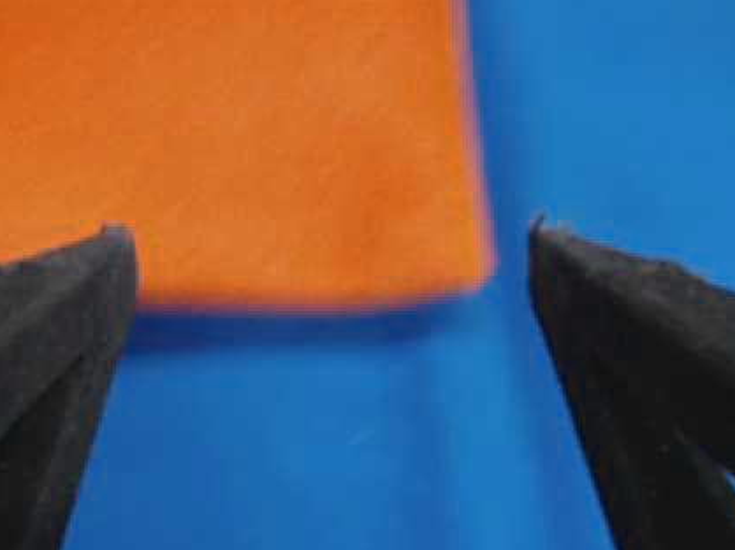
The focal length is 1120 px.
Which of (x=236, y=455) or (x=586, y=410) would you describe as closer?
(x=586, y=410)

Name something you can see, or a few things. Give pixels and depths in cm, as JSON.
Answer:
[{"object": "blue cloth", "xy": [621, 9], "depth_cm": 29.7}]

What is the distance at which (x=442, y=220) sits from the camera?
0.888 ft

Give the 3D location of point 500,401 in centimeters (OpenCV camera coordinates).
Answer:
(3.2, 3.1, 27.5)

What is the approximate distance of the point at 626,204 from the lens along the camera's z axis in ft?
0.941

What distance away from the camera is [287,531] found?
10.57 inches

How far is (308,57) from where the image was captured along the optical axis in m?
0.280

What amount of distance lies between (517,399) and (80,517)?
0.109 m

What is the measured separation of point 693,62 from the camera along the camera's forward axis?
0.296 meters

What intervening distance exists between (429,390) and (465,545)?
3.7 centimetres

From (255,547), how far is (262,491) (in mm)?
13

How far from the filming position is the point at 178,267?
10.36 inches

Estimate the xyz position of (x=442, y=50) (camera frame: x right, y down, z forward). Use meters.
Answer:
(0.019, -0.057, 0.284)

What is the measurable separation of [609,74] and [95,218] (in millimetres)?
137

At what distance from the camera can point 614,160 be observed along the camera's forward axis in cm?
28.9

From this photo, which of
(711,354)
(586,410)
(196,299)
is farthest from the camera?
(196,299)

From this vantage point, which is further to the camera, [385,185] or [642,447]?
[385,185]

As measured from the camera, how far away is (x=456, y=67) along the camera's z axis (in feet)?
0.929
